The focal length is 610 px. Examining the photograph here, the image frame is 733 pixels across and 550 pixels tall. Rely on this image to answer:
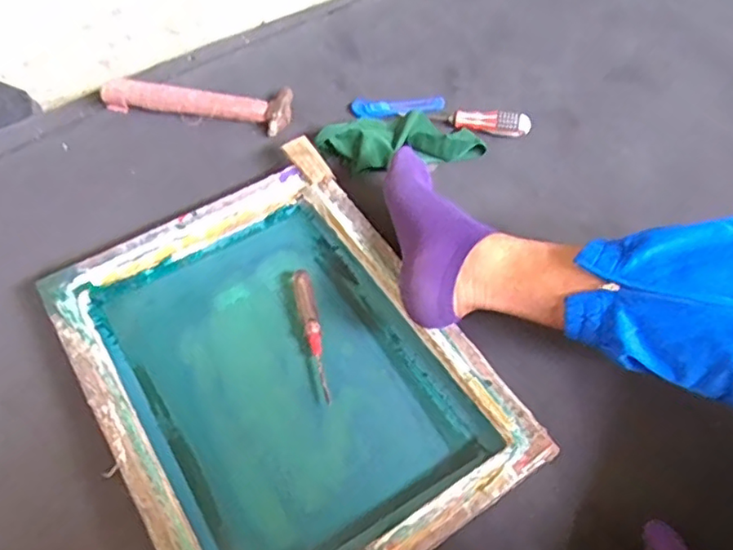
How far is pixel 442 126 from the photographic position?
2.801ft

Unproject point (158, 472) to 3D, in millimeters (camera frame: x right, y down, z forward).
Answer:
(-197, 188, 578)

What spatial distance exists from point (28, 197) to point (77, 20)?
1.390ft

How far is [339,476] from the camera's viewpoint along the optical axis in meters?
0.601

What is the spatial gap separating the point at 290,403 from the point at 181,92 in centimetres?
45.9

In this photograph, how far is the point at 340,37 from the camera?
3.071 feet

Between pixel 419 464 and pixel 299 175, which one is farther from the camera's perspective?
pixel 299 175

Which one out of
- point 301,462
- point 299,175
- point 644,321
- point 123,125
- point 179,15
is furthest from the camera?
point 179,15

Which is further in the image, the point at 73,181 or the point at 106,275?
the point at 73,181

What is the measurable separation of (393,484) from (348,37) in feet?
2.187

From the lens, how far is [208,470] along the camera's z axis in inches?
23.59

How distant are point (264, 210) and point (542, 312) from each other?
0.360 metres

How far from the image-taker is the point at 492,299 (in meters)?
0.612

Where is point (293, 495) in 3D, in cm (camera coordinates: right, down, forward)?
(-7.1, 21.3, 58.8)

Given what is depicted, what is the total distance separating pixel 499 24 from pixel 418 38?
0.151m

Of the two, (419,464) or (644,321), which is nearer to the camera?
(644,321)

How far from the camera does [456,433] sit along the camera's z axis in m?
0.623

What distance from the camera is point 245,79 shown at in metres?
0.896

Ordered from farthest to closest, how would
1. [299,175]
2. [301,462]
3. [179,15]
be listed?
[179,15] > [299,175] > [301,462]

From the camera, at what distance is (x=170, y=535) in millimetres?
538

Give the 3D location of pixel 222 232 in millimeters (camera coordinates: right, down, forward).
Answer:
(-176, -51, 744)

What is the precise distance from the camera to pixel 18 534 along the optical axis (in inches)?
21.85

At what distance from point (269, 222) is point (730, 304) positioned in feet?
1.659
